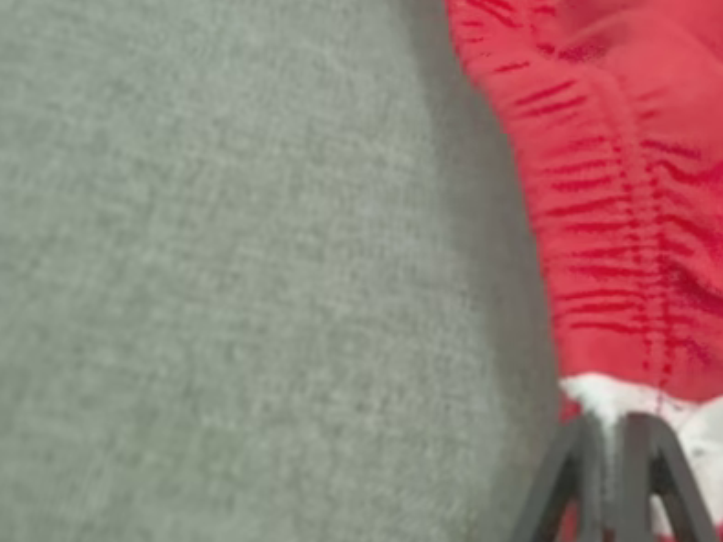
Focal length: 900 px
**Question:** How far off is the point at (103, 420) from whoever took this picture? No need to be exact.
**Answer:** 10 cm

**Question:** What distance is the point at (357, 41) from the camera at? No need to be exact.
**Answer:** 15 cm

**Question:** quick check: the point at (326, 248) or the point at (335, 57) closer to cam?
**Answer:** The point at (326, 248)

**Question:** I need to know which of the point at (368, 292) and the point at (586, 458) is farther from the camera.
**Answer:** The point at (368, 292)

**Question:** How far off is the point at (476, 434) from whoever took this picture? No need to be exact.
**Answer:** 10 cm

